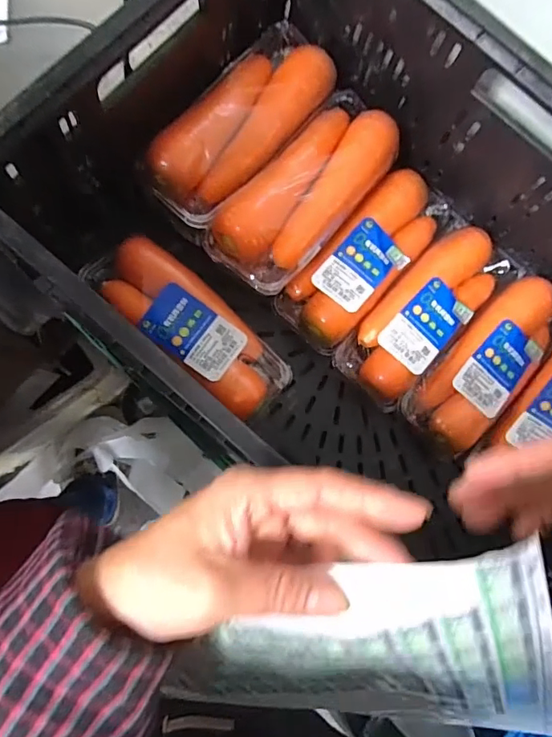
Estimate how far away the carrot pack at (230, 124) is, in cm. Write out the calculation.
Edges: (164, 200), (318, 46)
True size ≈ 22.3 cm
Size in the image = √((318 − 164)² + (200 − 46)²) = 218 px
Focal length ≈ 500 px
Distance from the camera = focal length × true size ÷ size in the image = 500 × 22.3 ÷ 218 = 51.1 cm
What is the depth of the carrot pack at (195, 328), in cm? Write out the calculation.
Edges: (115, 253), (275, 396)
True size ≈ 22.5 cm
Size in the image = √((275 − 115)² + (396 − 253)²) = 215 px
Distance from the camera = focal length × true size ÷ size in the image = 500 × 22.5 ÷ 215 = 52.3 cm
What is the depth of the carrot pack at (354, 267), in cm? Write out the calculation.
Edges: (292, 327), (435, 192)
True size ≈ 22.2 cm
Size in the image = √((435 − 292)² + (327 − 192)²) = 197 px
Distance from the camera = focal length × true size ÷ size in the image = 500 × 22.2 ÷ 197 = 56.3 cm
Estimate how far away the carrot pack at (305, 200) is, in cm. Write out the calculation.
Edges: (229, 270), (386, 113)
True size ≈ 22.6 cm
Size in the image = √((386 − 229)² + (270 − 113)²) = 222 px
Distance from the camera = focal length × true size ÷ size in the image = 500 × 22.6 ÷ 222 = 50.9 cm
